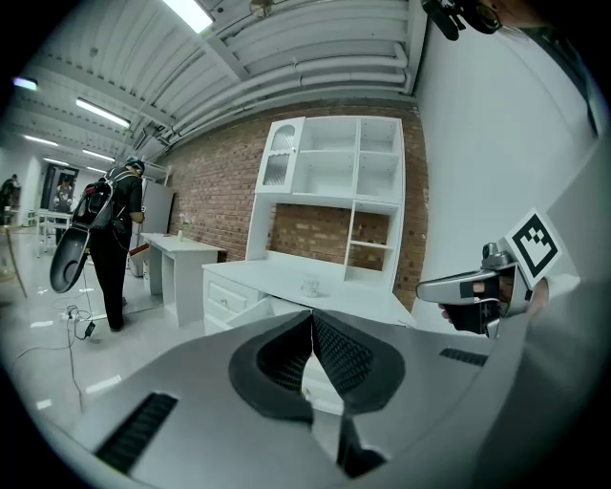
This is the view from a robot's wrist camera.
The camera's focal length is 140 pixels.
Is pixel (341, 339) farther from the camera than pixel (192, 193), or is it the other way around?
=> pixel (192, 193)
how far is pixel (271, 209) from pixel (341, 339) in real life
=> ~4.1 feet
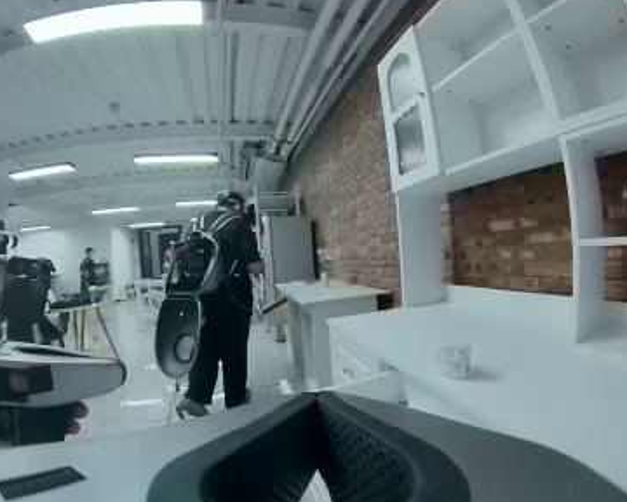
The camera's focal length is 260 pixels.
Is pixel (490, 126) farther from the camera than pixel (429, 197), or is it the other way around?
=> pixel (429, 197)
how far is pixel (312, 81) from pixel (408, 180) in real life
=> ~5.8 feet
